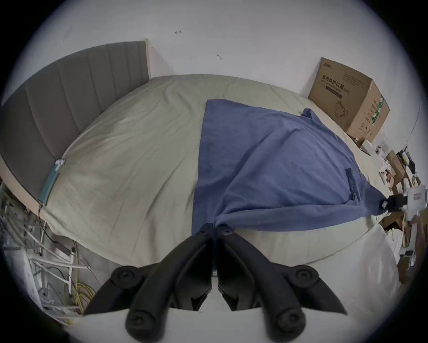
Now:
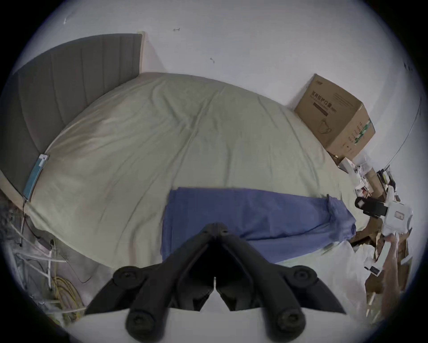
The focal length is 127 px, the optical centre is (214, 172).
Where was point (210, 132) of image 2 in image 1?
[230, 120]
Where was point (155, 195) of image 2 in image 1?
[178, 184]
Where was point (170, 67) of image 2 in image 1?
[178, 69]
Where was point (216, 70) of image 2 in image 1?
[225, 66]
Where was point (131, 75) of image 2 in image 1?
[142, 80]
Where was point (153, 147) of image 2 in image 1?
[172, 138]
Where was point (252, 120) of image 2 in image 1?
[270, 107]
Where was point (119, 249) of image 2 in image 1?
[137, 245]
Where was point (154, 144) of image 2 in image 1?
[173, 135]
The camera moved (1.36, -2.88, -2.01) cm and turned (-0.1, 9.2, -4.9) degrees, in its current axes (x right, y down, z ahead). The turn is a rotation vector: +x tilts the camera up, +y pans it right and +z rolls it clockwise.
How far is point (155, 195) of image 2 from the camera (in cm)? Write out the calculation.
In image 1: (178, 184)
Lens distortion: too large to triangulate
Depth ~ 21.8 cm
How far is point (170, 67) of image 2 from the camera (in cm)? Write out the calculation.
In image 1: (178, 69)
Lens distortion: too large to triangulate
Depth ~ 75.9 cm
